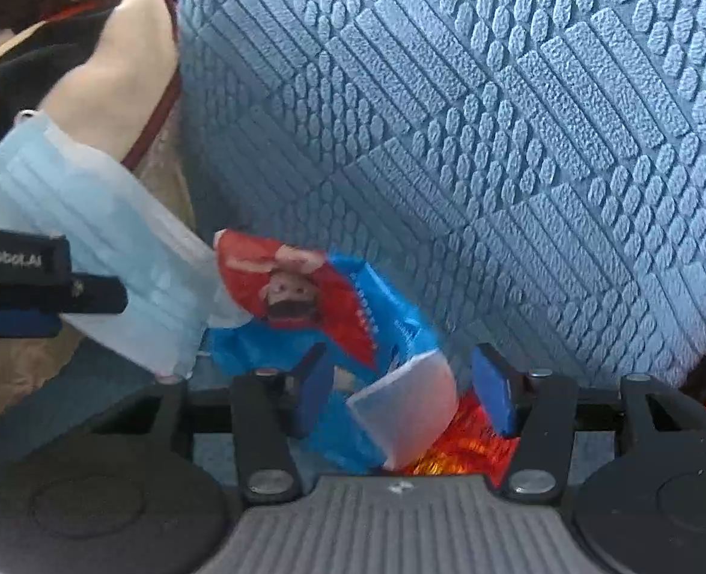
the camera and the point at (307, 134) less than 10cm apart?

no

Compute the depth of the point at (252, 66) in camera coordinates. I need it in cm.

About 24.5cm from the camera.

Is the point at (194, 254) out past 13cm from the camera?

yes

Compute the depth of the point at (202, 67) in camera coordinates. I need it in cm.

Somewhere near 25.9cm.

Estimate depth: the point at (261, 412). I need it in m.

0.081m or so.

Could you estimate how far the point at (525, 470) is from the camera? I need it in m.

0.060m.

